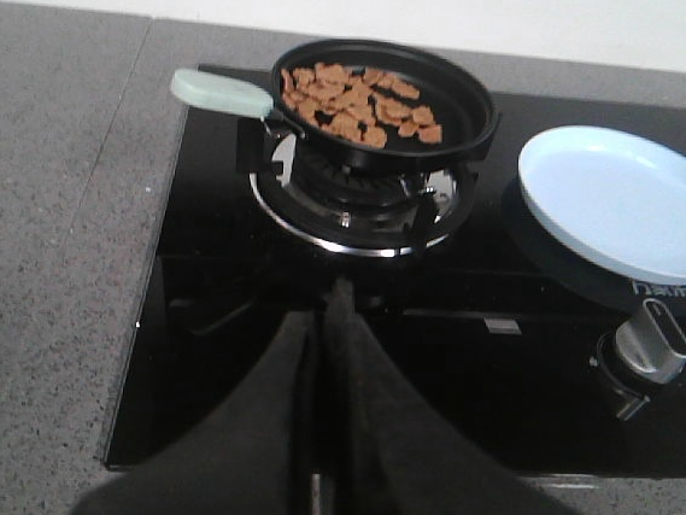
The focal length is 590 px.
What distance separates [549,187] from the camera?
1.640ft

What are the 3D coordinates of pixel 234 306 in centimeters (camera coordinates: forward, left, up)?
(37.5, 6.9, -3.1)

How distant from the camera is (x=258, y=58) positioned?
610mm

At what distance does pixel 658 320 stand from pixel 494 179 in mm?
189

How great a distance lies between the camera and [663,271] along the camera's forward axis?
0.426 metres

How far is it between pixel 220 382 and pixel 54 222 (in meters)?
0.176

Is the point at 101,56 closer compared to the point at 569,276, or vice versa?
the point at 569,276

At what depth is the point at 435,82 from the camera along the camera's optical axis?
468 millimetres

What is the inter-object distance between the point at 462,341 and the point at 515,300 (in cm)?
5.8

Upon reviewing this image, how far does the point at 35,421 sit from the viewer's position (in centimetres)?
31.1

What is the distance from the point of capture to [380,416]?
0.081 meters

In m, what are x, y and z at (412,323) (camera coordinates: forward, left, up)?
(0.386, -0.045, -0.043)

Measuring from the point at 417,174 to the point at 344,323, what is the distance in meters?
0.284

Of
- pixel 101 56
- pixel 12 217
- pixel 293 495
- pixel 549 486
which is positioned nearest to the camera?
pixel 293 495

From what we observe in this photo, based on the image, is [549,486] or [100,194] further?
[100,194]

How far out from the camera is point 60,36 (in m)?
0.584

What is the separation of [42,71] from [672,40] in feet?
2.300

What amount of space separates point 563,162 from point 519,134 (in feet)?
0.199

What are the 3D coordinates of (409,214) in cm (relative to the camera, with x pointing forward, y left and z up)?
(43.7, -4.9, 3.2)

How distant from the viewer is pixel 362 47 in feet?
1.557

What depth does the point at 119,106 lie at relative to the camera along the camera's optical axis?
20.22 inches

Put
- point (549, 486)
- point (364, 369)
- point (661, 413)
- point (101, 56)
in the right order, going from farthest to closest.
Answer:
point (101, 56)
point (661, 413)
point (549, 486)
point (364, 369)

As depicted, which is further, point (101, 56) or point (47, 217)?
point (101, 56)
